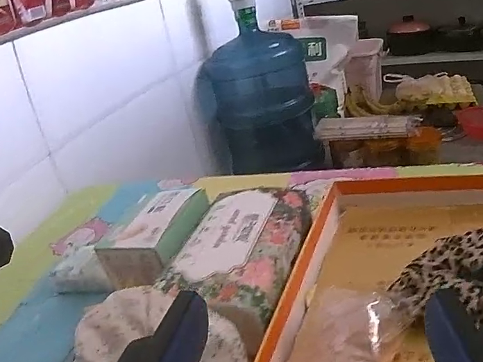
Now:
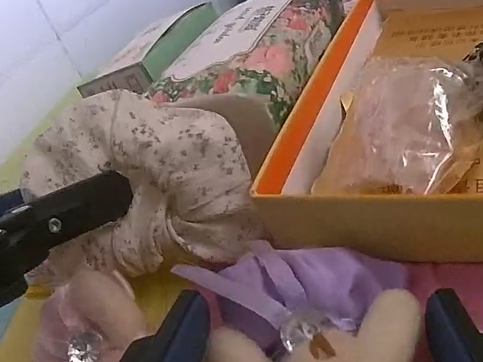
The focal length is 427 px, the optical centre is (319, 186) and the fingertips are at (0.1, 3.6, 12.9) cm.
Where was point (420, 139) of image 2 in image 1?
[358, 353]
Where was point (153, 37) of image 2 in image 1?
[160, 221]
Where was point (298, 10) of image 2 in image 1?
[277, 223]
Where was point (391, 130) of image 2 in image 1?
[340, 346]
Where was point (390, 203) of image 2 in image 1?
out of view
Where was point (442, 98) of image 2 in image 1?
[375, 326]
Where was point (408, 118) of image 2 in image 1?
[351, 340]
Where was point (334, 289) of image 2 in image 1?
out of view
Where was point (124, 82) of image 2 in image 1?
[139, 260]
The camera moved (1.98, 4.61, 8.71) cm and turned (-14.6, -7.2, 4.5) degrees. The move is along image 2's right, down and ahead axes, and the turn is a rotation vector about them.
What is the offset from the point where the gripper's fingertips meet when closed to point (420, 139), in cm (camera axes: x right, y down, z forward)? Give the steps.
In image 1: (358, 353)
Lens distortion: too large to triangulate
Estimated depth ≈ 14.2 cm
Right of the camera = (x - centre x) * depth / focal length = (420 - 319) * 14.2 / 427 = 3.4 cm
Down from the camera = (y - centre y) * depth / focal length = (139 - 186) * 14.2 / 427 = -1.6 cm
From the fingertips = (right, down, depth) - fingertips = (3.4, -1.6, 14.2) - (0.1, 3.6, 12.9) = (3.3, -5.2, 1.3) cm
Between the fingers? no
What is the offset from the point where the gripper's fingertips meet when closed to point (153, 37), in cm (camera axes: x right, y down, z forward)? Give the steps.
In image 1: (160, 221)
Lens distortion: too large to triangulate
Estimated depth ≈ 24.0 cm
Right of the camera ≈ -10.4 cm
Down from the camera ≈ -9.3 cm
From the fingertips = (right, down, depth) - fingertips = (-10.4, -9.3, 24.0) - (0.1, 3.6, 12.9) = (-10.5, -12.9, 11.1) cm
Between the fingers? no
